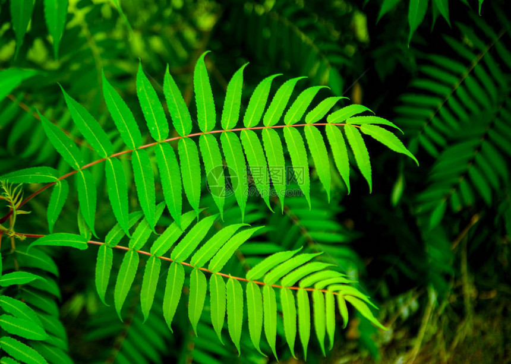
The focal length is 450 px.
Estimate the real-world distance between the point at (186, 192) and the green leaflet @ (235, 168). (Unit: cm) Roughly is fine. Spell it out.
Five centimetres.

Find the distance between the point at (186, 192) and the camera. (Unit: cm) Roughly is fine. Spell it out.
Forty-three centimetres.

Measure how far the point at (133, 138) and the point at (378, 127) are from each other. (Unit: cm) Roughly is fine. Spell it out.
Twenty-four centimetres.

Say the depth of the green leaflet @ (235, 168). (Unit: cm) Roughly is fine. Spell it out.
Forty-four centimetres.

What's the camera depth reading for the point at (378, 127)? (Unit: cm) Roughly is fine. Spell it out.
Forty-four centimetres.

